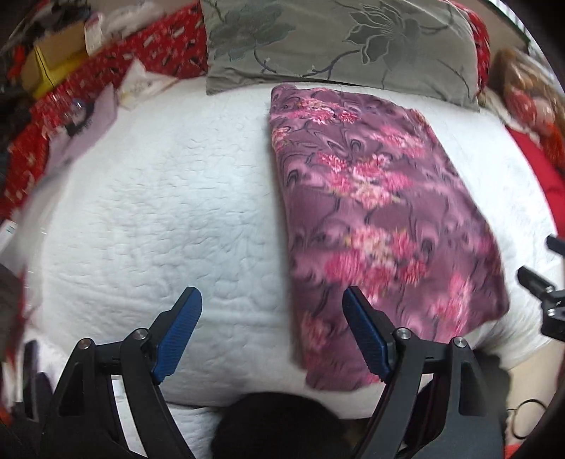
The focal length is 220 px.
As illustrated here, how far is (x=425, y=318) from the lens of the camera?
118 mm

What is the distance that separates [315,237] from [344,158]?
0.281 feet

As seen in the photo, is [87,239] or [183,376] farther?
[87,239]

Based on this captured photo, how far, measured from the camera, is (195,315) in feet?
0.335

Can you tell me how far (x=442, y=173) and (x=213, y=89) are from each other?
14.99 inches

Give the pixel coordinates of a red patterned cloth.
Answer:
[166,46]

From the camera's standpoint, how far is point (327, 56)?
28.2 cm

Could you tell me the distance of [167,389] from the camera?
0.503ft

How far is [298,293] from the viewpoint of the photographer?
0.439 ft

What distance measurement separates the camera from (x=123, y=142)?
294 millimetres

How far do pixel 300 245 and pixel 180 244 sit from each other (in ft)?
0.370

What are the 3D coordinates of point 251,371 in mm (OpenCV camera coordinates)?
(-18, 120, 157)

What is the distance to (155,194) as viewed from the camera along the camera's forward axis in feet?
0.718

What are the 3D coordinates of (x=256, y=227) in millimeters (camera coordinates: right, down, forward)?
(-14, -3, 189)

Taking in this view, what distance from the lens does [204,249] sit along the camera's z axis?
183 mm

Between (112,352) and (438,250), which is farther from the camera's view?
(438,250)

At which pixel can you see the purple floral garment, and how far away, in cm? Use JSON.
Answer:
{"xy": [381, 212], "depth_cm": 14.2}

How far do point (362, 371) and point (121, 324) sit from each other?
217 mm

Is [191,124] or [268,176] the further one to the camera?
[191,124]
